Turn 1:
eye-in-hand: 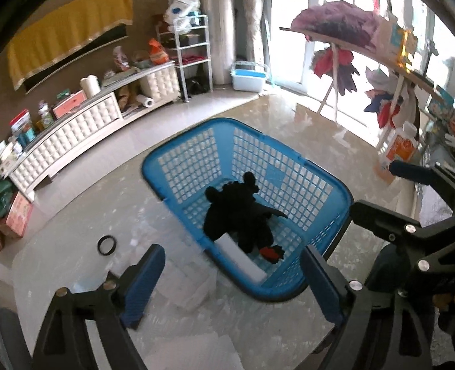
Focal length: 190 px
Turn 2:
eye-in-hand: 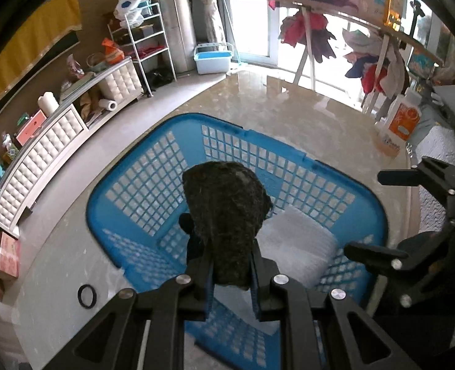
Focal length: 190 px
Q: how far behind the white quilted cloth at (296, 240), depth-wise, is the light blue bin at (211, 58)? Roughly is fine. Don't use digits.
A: one thousand one hundred seventy-five millimetres
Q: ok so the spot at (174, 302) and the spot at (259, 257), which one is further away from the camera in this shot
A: the spot at (259, 257)
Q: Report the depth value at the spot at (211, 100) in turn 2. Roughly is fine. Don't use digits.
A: four hundred fifty-three millimetres
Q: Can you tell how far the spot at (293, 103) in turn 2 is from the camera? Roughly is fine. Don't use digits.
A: four hundred twenty-four millimetres
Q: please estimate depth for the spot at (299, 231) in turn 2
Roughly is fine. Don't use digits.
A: one hundred eighty millimetres
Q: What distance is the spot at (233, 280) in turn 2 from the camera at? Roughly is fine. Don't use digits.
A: eighty-nine millimetres
